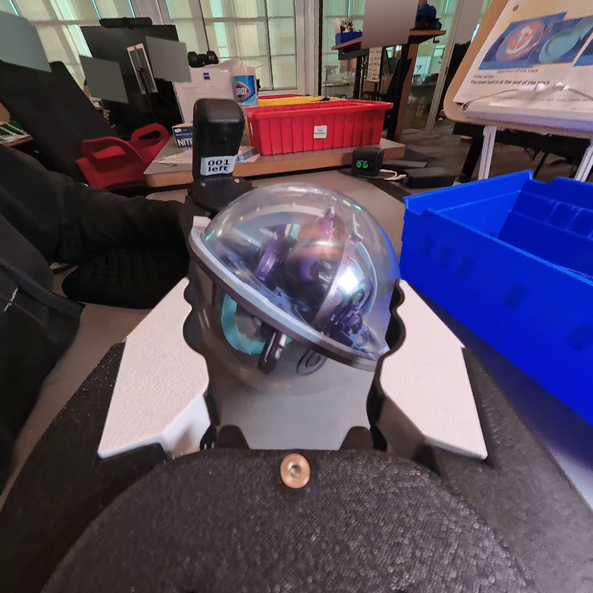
Tell me the distance between the camera and the blue plastic bin at column 500, row 263. 20.5 centimeters
Which of pixel column 20, row 279 or pixel column 252, row 300 is the shorter distance from the camera? pixel column 252, row 300
What's the distance from my viewpoint to the maze ball at column 292, row 282? 13.0 centimeters
Which is the more distant of pixel column 196, row 106 and pixel column 170, row 219? pixel column 170, row 219
What's the depth of pixel column 527, row 179 in this frame? 33.3 centimeters
If I'm looking through this camera, how far away is pixel column 20, row 384? 20.7 centimeters
